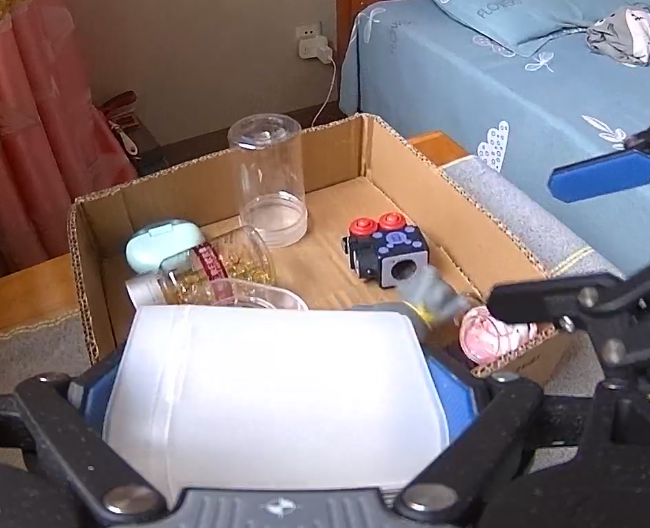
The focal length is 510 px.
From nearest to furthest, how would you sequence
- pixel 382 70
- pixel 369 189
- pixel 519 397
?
pixel 519 397
pixel 369 189
pixel 382 70

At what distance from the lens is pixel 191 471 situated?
0.319ft

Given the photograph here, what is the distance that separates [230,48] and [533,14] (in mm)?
803

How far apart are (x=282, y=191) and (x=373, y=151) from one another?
10.6 centimetres

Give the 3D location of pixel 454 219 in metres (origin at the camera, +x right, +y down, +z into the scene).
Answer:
(0.091, -0.030, 0.347)

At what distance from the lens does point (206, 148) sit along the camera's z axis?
1447 mm

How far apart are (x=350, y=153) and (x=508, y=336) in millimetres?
226

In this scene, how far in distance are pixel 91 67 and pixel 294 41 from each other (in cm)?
57.9

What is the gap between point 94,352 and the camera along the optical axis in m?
0.246

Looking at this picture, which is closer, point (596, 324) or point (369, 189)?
point (596, 324)

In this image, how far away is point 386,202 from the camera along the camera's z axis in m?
0.423

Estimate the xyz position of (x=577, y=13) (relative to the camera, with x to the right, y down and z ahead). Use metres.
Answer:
(0.680, -0.637, 1.099)

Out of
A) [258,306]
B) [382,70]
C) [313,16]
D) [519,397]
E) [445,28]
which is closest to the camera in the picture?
[519,397]

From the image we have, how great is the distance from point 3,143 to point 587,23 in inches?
51.95

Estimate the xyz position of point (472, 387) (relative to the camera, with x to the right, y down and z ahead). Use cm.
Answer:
(3.4, 2.8, 11.1)

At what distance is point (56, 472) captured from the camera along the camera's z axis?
0.216 feet

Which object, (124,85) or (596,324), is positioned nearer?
(596,324)

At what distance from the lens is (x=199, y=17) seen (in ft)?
3.887

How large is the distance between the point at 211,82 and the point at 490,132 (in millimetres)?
800

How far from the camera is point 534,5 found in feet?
3.430

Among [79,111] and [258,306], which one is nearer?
[258,306]

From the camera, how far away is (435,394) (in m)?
0.117

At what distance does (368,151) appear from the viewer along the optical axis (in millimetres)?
428
